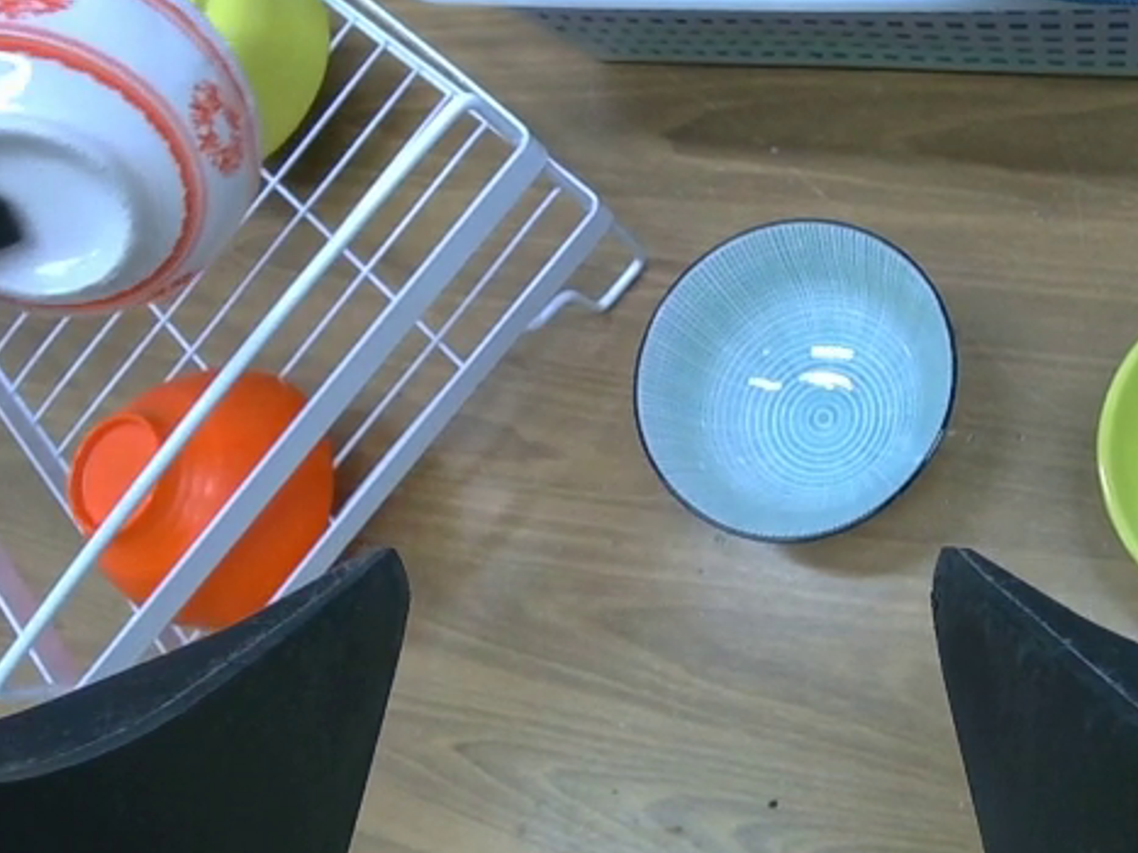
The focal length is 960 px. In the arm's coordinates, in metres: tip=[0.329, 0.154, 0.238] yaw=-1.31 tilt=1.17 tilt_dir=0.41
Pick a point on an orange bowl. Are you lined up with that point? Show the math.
Orange bowl: pixel (261, 405)
Spot straight below the gripper: (892, 652)
Gap right in the picture ≈ -0.235 m
Gap up in the picture ≈ 0.099 m
Picture right, in the arm's axes = (cos(yaw), sin(yaw)) = (cos(-1.31), sin(-1.31)) = (0.258, -0.966)
Picture up, in the arm's axes = (-sin(yaw), cos(yaw)) = (0.966, 0.258)
Move = gap right × picture right + gap up × picture up = -0.235 × (0.258, -0.966) + 0.099 × (0.966, 0.258) = (0.035, 0.253) m
Goal = tip + move = (0.329, 0.154) + (0.035, 0.253) = (0.364, 0.407) m
Length of the move = √(0.035² + 0.253²) = 0.255 m
Lined up (within 0.02 m)? 0.255 ≥ 0.02, so no
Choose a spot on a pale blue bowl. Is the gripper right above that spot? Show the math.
Pale blue bowl: pixel (798, 361)
Spot straight below the gripper: (892, 652)
Gap right in the picture ≈ -0.025 m
Gap up in the picture ≈ 0.106 m
Picture right, in the arm's axes = (cos(yaw), sin(yaw)) = (cos(-1.31), sin(-1.31)) = (0.258, -0.966)
Picture up, in the arm's axes = (-sin(yaw), cos(yaw)) = (0.966, 0.258)
Move = gap right × picture right + gap up × picture up = -0.025 × (0.258, -0.966) + 0.106 × (0.966, 0.258) = (0.096, 0.051) m
Goal = tip + move = (0.329, 0.154) + (0.096, 0.051) = (0.425, 0.205) m
Length of the move = √(0.096² + 0.051²) = 0.109 m
Lined up (within 0.02 m)? 0.109 ≥ 0.02, so no
